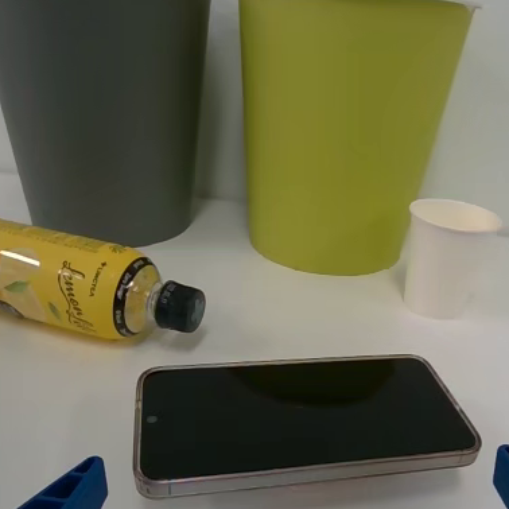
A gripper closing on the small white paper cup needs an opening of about 6.1cm.
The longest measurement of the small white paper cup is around 10.0cm.
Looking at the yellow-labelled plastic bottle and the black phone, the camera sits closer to the black phone.
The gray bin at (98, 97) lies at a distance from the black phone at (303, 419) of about 32.1cm.
